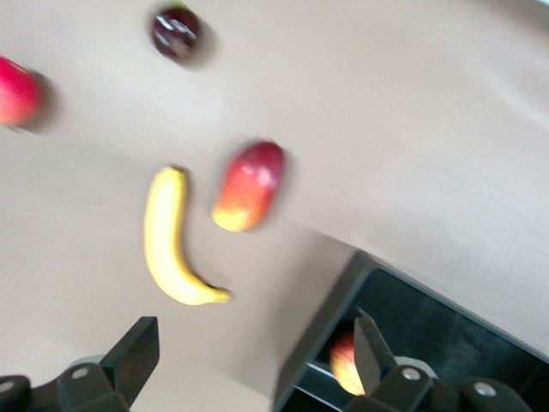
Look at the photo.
lateral/vertical alignment correction for the apple at (20, 89)
(Unit: cm) 29.9 centimeters left and 18.5 centimeters up.
I need to line up with the banana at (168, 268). How far sideways, in cm? 13.0 centimeters left.
How far does the hand have to reach forward to get level with the apple at (20, 89), in cm? Roughly 24.9 centimeters.
